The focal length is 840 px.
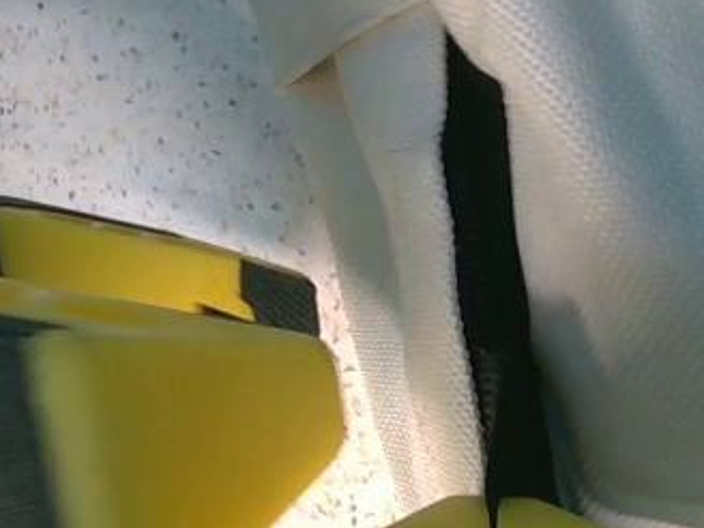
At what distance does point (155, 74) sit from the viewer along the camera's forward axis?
24.1 cm

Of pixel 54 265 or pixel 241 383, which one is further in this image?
pixel 54 265

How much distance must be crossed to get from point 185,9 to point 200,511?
0.17 m

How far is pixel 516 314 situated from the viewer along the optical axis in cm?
12.8

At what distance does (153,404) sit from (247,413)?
0.047 ft

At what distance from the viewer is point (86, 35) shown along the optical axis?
25.5 cm

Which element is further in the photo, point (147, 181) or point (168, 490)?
point (147, 181)

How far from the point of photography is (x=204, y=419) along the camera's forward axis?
0.305 ft

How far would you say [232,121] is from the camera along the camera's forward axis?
0.23 meters

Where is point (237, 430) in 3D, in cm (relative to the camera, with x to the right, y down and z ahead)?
(-1.2, 1.8, 9.7)

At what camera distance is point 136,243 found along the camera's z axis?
0.17 meters

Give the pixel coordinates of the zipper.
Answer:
(477, 241)

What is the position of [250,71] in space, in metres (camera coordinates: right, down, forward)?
(-0.026, -0.050, 0.221)

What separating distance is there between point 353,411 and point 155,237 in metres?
0.08

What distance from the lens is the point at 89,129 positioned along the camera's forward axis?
263 mm

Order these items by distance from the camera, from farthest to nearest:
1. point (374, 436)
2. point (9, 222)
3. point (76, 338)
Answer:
point (374, 436), point (9, 222), point (76, 338)

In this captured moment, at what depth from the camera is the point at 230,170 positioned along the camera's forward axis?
23.1 cm

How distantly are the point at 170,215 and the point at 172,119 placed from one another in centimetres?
2.8
